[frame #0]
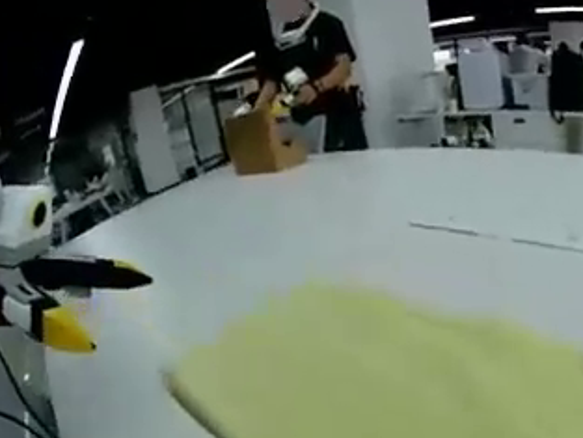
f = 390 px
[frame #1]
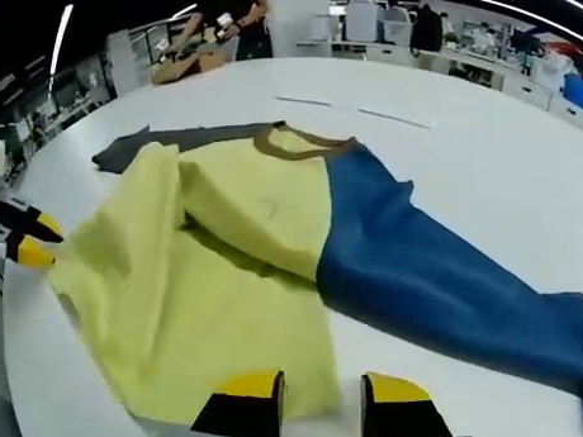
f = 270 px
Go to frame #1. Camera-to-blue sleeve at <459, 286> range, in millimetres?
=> 135
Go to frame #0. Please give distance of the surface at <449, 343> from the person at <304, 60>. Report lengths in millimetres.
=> 1572
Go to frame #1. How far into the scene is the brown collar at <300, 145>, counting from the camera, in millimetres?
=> 300
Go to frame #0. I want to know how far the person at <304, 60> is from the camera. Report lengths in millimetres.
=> 1636
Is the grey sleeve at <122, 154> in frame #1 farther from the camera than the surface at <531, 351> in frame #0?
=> yep
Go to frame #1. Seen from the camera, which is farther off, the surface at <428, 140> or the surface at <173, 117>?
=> surface at <173, 117>
